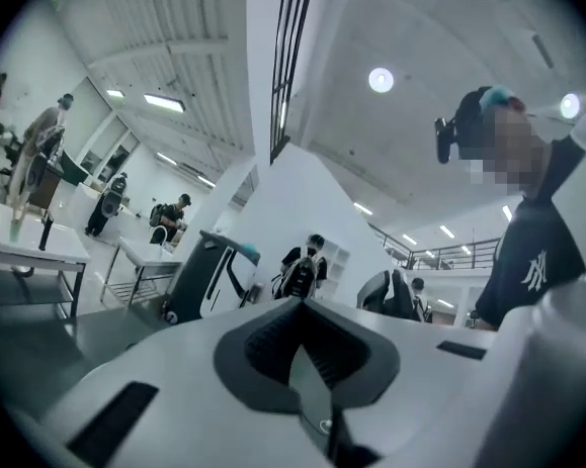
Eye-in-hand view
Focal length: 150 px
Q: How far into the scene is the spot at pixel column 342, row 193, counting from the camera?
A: 3.251 meters
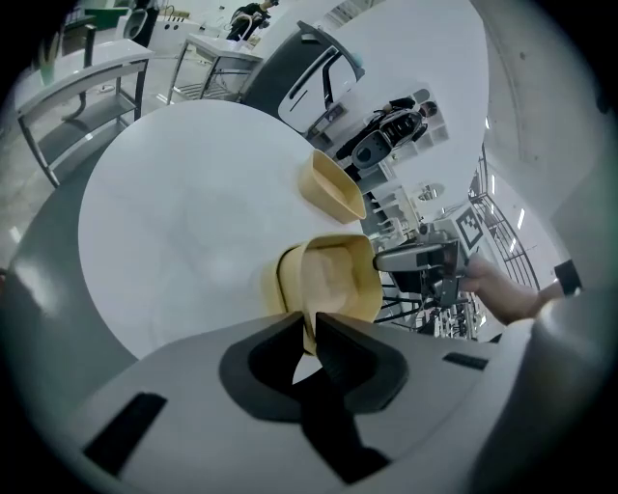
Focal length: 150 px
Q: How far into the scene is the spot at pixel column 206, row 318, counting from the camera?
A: 0.115 meters
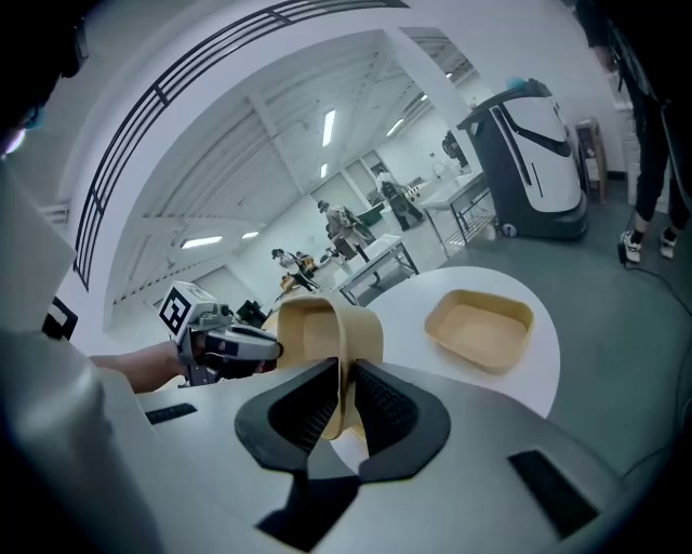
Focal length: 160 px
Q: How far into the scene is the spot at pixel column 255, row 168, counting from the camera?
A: 2.346 meters
